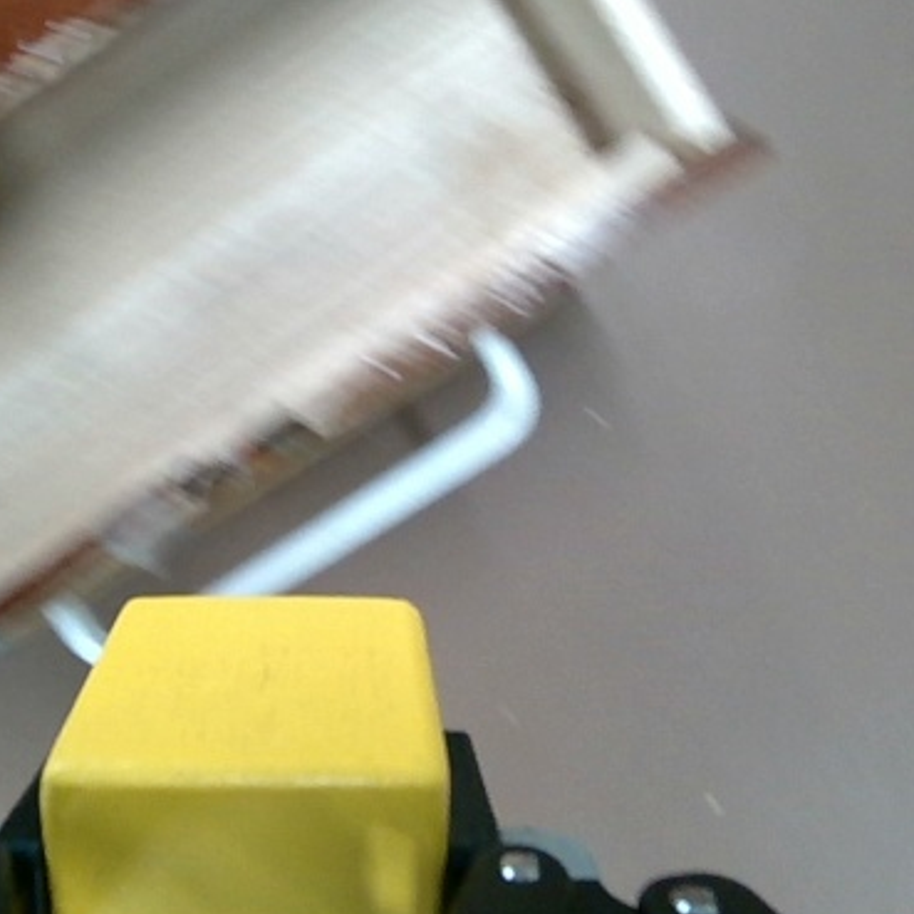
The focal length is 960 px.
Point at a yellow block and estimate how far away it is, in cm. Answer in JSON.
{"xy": [248, 779], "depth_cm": 11.4}
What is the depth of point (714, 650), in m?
0.443
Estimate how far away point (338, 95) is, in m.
0.344
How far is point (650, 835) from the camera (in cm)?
44.9
